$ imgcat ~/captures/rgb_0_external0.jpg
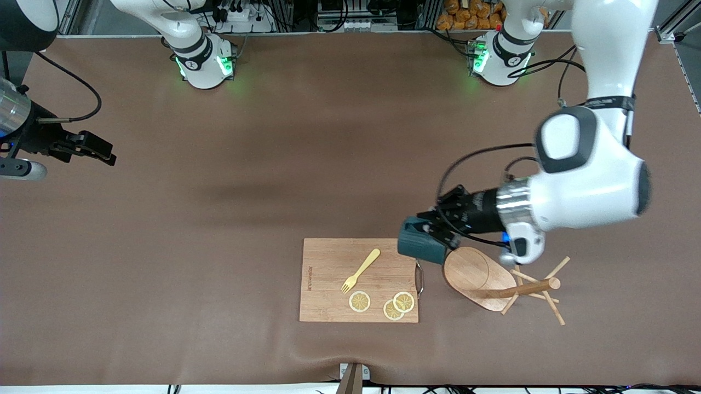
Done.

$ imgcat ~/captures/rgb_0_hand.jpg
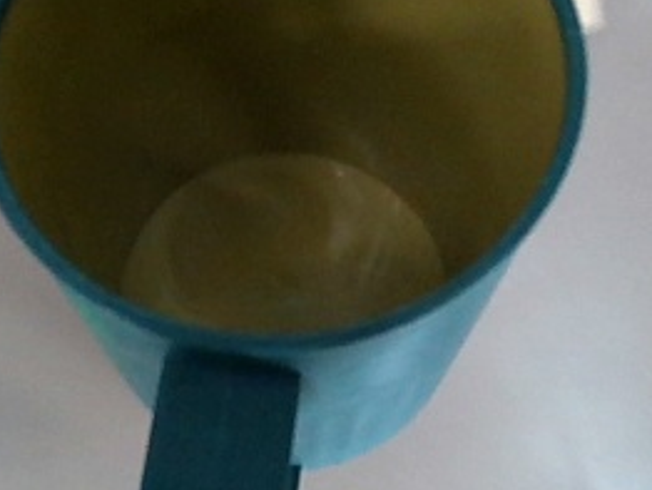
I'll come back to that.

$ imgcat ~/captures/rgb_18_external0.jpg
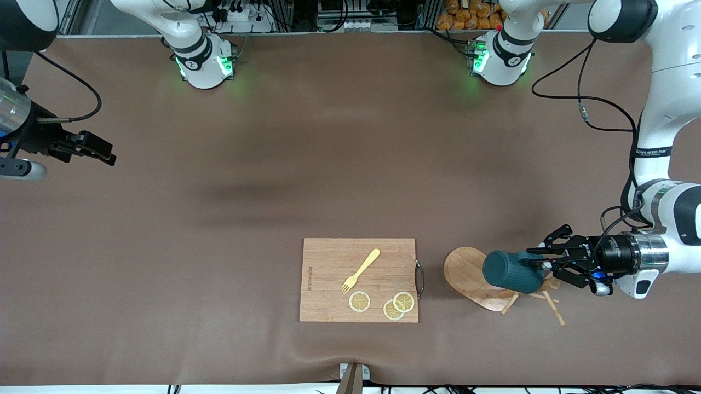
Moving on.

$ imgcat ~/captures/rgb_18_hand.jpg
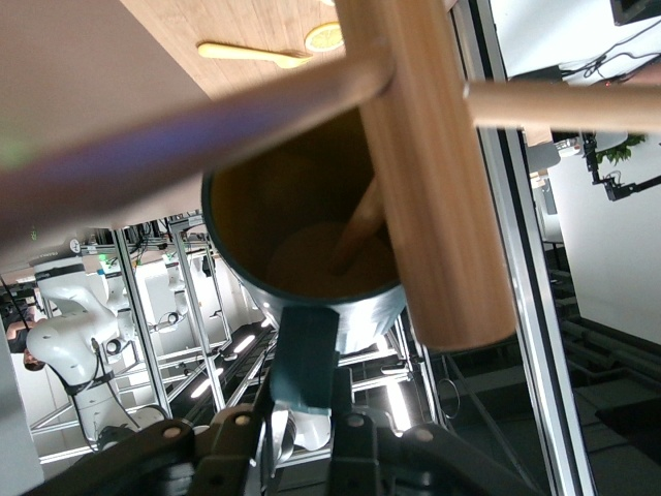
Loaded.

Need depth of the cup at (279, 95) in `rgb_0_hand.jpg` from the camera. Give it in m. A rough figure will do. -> Around 0.18 m
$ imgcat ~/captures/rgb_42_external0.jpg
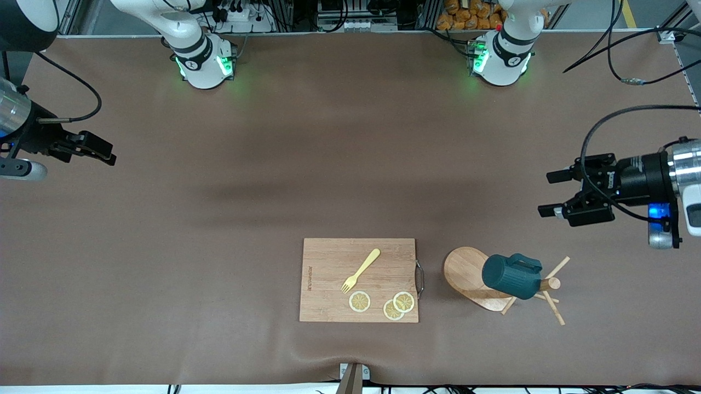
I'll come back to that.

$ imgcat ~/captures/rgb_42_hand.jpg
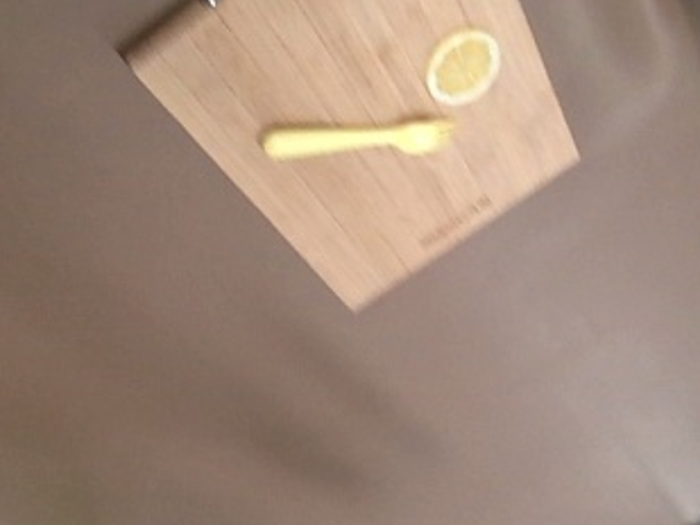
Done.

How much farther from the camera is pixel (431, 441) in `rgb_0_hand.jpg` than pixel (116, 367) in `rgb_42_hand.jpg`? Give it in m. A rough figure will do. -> 0.28 m
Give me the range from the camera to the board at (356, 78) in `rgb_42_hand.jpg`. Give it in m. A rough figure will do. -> Around 0.63 m
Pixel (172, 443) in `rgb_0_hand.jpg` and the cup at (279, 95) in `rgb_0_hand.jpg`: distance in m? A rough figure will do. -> Around 0.09 m
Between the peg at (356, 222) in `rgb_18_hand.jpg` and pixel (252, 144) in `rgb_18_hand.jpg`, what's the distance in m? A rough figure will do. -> Around 0.07 m
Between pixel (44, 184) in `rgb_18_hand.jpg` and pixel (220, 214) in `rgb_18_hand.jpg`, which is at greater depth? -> Pixel (220, 214) in `rgb_18_hand.jpg`
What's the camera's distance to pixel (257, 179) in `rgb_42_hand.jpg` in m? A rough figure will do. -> Around 0.66 m
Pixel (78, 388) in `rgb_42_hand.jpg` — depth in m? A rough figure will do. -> Around 0.74 m
